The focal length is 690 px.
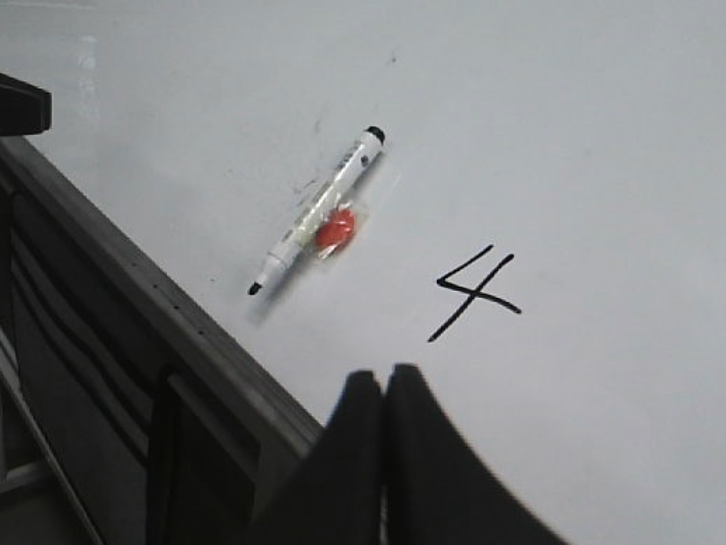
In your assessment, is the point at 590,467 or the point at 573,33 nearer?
the point at 590,467

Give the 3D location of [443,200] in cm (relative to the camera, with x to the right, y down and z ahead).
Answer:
(4.7, -4.3, 40.2)

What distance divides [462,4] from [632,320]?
0.888 ft

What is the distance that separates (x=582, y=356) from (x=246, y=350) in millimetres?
191

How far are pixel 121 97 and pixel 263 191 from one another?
0.23 metres

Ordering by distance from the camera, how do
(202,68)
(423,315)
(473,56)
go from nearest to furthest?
(423,315)
(473,56)
(202,68)

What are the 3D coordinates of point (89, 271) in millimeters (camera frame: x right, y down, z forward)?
(-241, -1, 619)

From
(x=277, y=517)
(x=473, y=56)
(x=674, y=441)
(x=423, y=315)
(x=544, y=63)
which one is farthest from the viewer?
(x=473, y=56)

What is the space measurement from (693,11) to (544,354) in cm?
22.2

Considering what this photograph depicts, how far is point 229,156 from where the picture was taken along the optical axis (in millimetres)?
511

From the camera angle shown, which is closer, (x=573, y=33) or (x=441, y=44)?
(x=573, y=33)

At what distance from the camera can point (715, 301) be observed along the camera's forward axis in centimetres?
30.8

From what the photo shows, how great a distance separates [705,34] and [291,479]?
1.272 ft

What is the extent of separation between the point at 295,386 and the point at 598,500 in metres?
0.17

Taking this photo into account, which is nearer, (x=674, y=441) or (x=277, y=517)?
(x=277, y=517)

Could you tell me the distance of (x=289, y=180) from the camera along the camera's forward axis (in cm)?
46.8

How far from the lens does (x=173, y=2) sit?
2.172ft

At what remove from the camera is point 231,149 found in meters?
0.51

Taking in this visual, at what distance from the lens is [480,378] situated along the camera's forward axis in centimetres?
33.9

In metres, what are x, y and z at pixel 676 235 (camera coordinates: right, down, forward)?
(0.152, -0.018, 0.330)

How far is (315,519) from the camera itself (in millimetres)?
73

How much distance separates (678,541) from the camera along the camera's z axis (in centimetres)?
27.1

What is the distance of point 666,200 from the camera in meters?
0.34
